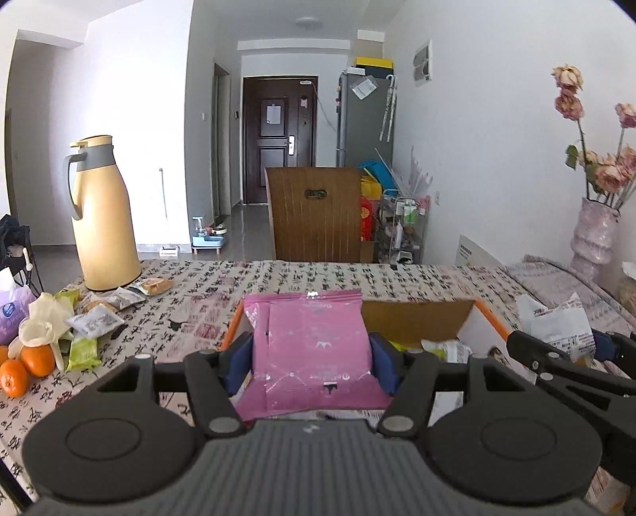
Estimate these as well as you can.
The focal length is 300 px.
Please report the distance between the lens and the table seen at column 207, row 285. Answer in inches. Just the number.
Answer:
21.7
Tell me the distance between the camera and the pink packet seen at column 311, row 341. Answer in inches. Just the number.
Answer:
5.3
Quick one: depth of the cardboard box seen at column 483, row 317 (inches)? Just the number.
Answer:
13.9
Compared to the yellow flask seen at column 101, row 214, how much farther from the lens is the surface at column 203, row 109 (inches)? Just the number.
Answer:
87.7
Pick the farther one: the surface at column 550, row 362 or the surface at column 285, row 33.
Answer:
surface at column 285, row 33
What depth would a depth sensor at the camera report for the surface at column 278, row 255 (inches)? Just the number.
Answer:
45.5
